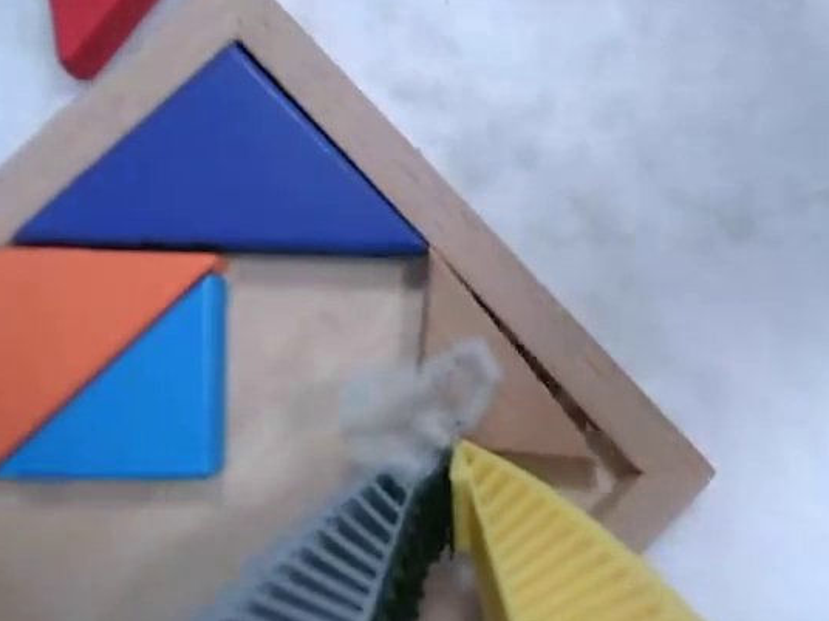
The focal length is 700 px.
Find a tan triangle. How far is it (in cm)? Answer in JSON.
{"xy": [526, 424], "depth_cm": 12.4}
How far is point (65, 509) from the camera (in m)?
0.123
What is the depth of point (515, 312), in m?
0.122
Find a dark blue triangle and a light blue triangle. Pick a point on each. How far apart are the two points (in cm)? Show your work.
Dark blue triangle: at (228, 169), depth ≈ 11.8 cm
Light blue triangle: at (149, 420), depth ≈ 11.6 cm
Offset across the image ≈ 4.4 cm
Depth offset = 11.8 − 11.6 = 0.2 cm
Total distance = √(offset across the image² + depth offset²) = √(4.4² + 0.2²) = 4.4 cm
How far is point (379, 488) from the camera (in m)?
0.112
